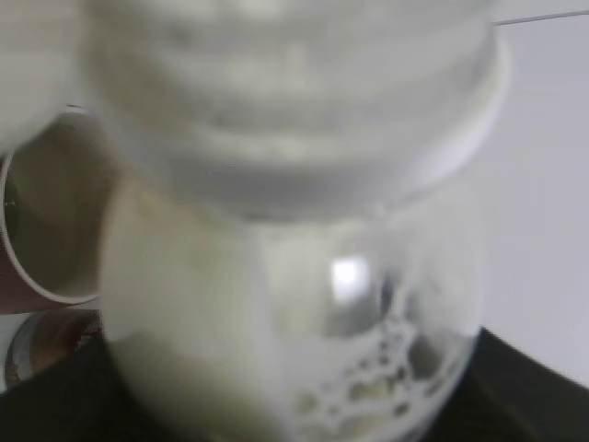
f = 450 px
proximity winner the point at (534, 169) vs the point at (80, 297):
The point at (80, 297)
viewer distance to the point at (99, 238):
8.2 in
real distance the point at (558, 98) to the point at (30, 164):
15.0 in
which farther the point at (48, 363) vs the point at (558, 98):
The point at (558, 98)
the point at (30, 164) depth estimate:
8.3 in
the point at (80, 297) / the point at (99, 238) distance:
1.5 in
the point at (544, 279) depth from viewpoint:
13.7 in
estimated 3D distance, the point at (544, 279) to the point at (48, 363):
13.2 in
